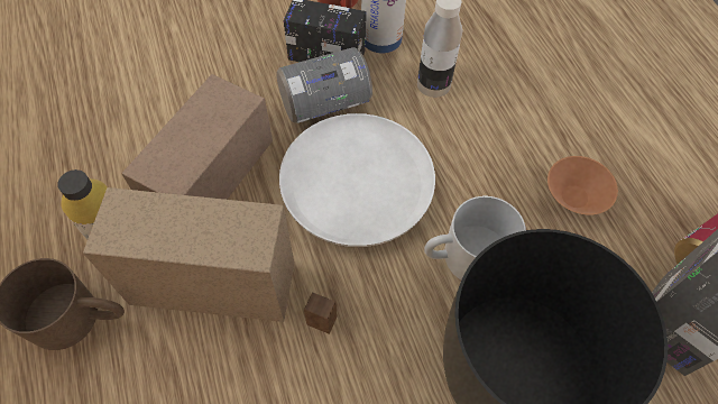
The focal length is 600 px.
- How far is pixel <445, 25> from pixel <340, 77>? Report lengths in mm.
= 144
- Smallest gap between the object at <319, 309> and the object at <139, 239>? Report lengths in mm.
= 26
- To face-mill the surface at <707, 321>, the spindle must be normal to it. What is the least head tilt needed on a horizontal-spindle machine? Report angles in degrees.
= 0
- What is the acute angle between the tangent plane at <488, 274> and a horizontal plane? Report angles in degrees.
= 87
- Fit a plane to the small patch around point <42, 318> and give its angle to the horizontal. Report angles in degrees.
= 0
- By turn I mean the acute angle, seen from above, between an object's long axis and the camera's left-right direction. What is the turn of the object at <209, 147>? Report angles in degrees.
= 61
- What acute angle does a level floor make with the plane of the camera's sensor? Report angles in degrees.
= 30
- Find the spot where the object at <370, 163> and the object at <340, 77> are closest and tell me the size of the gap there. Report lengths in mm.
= 7
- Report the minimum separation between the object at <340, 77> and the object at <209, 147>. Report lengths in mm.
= 31
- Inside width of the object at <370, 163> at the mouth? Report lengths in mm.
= 187
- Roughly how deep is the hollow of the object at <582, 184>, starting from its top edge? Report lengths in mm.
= 29
